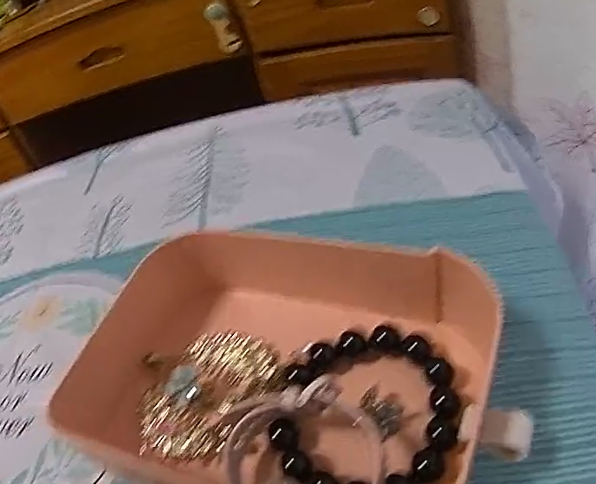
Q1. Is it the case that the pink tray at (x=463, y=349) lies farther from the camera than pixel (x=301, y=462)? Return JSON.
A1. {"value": true}

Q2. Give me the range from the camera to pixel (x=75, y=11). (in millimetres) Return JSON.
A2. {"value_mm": 803}

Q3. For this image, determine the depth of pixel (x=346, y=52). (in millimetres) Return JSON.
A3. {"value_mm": 866}

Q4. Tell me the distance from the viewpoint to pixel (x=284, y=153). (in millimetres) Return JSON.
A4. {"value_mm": 405}

